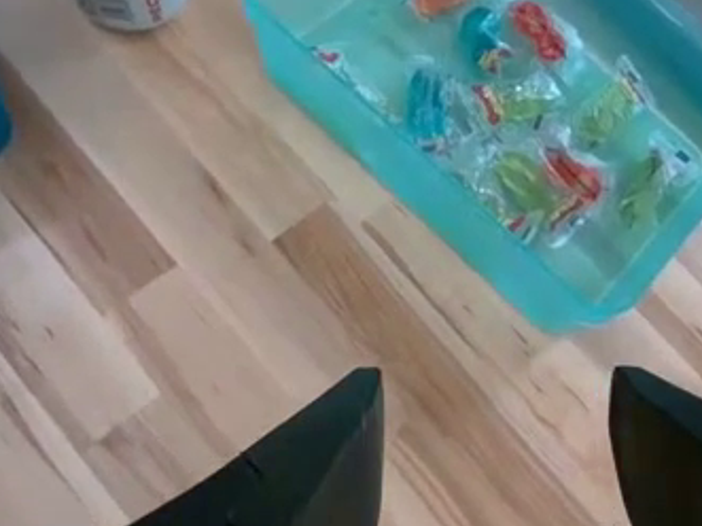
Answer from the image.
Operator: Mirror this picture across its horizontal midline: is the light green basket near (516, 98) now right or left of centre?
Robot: Right.
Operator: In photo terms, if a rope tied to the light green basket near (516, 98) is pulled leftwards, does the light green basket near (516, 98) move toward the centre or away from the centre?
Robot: Toward the centre.
